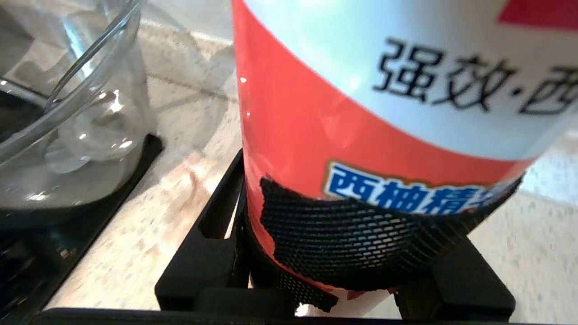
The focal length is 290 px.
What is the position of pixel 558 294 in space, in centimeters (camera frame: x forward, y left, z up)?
(16.8, -15.5, -7.4)

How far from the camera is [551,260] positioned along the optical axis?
17.8cm

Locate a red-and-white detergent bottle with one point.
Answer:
(361, 113)

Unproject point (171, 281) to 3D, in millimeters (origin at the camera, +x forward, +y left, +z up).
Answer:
(74, 30, -29)

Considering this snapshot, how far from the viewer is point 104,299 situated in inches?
7.04

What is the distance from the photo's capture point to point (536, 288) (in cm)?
17.1

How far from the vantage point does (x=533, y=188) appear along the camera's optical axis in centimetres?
20.2

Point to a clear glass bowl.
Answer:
(68,113)

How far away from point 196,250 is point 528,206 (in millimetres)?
218

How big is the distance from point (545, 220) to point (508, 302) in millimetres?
163

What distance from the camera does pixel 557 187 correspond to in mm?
201

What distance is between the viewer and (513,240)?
18.5 cm

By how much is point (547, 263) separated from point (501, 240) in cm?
2.6

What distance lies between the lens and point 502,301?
0.07 metres

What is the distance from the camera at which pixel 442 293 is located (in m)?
0.07
